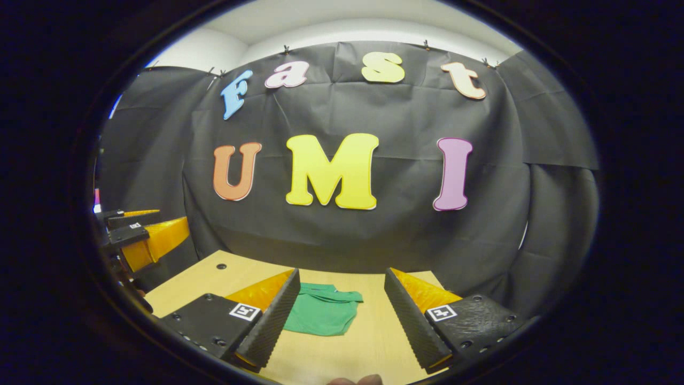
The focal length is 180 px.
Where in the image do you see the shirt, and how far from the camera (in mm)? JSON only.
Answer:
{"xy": [324, 316], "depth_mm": 408}

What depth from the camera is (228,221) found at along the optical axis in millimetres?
678

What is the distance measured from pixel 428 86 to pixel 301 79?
1.971 ft

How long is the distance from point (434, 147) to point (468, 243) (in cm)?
47.8

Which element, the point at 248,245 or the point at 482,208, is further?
the point at 248,245

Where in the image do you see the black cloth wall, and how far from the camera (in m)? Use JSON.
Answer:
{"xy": [374, 225], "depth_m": 0.612}

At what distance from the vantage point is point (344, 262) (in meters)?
0.678

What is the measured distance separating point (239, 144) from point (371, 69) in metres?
0.744

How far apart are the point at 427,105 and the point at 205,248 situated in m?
1.418

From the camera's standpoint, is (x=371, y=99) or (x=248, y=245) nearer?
(x=371, y=99)

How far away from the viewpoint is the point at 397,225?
1.971 feet

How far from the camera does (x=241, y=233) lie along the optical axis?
681mm

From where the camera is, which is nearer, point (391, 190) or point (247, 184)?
point (391, 190)

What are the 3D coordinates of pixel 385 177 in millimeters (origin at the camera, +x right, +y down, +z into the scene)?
(147, -77, 590)

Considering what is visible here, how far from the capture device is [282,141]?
25.11 inches

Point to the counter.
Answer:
(374, 348)

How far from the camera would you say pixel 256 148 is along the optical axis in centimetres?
65.2

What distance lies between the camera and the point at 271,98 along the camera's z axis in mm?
637

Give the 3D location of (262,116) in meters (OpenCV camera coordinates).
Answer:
(-0.374, -0.419, 0.646)

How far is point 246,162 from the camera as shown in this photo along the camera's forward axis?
2.147 ft
